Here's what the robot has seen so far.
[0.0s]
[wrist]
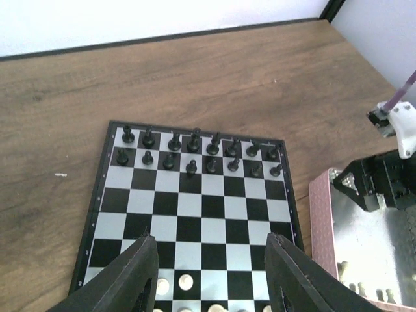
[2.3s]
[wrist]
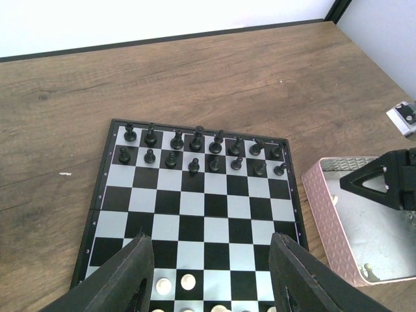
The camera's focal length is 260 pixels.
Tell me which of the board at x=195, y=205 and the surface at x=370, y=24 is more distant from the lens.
surface at x=370, y=24

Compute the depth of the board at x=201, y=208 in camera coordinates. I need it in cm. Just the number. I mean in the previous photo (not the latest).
33.9

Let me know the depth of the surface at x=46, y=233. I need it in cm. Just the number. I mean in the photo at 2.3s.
29.8

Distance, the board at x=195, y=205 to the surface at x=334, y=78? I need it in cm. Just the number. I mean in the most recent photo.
44.8

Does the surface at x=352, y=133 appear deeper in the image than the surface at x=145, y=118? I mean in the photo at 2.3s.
yes

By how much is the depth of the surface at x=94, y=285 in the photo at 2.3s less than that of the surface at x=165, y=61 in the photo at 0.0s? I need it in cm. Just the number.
43.1

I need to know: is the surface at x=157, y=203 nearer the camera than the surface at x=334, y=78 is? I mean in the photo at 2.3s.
yes

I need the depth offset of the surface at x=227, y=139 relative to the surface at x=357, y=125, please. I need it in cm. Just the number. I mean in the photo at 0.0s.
-10.5

